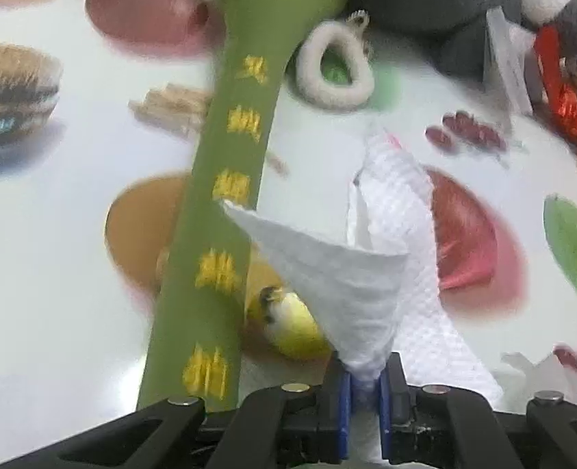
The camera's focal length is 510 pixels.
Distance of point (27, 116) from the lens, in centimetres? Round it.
Somewhere near 22 cm.
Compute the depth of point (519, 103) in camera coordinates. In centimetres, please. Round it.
About 34 cm.
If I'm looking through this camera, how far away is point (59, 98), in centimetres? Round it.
That's 23 cm.
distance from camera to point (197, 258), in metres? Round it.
That's 0.17 m.
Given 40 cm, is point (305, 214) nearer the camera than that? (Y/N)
Y
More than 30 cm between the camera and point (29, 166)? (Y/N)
N
